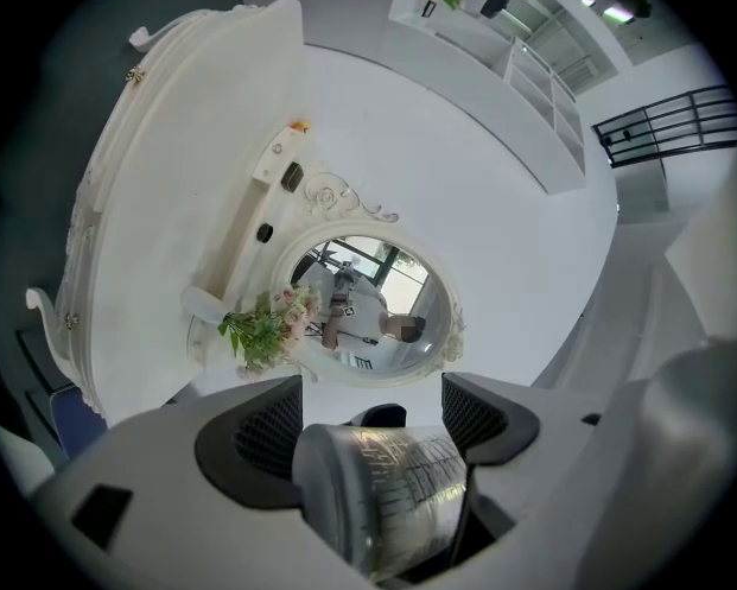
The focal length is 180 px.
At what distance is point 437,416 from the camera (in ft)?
2.289

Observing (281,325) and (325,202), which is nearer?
(281,325)

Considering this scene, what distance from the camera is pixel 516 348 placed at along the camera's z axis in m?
0.724

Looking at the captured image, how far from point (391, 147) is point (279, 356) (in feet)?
2.405

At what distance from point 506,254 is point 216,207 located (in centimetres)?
98.2

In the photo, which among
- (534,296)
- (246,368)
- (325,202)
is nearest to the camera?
(246,368)

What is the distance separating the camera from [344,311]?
22.87 inches

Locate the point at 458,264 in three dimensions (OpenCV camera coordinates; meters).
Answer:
(0.325, -0.111, 0.601)

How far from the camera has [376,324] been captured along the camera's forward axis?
1.973 feet

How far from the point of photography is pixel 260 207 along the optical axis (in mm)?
359

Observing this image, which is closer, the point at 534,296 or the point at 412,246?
the point at 412,246

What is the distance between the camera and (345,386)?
1.934 feet

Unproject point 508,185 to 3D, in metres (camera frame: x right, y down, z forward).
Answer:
(0.641, -0.497, 0.616)

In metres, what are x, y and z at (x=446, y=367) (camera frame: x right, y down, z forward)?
(0.309, 0.287, 0.649)

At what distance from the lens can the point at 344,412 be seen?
24.32 inches

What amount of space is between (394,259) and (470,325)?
400 mm

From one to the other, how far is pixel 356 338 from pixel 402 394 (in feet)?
0.976

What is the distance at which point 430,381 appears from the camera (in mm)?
648

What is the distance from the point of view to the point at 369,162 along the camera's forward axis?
20.38 inches

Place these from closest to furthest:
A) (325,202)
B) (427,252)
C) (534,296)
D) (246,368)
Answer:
(246,368), (325,202), (427,252), (534,296)

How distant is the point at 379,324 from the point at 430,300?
0.199 meters

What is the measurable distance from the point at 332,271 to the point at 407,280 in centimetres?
25.2

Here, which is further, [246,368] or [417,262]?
[417,262]
